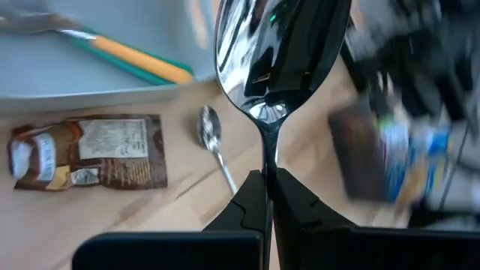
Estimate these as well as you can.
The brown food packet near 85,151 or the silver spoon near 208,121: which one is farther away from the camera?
the silver spoon
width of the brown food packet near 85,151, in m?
0.062 meters
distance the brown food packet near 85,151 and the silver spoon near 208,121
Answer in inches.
4.8 inches
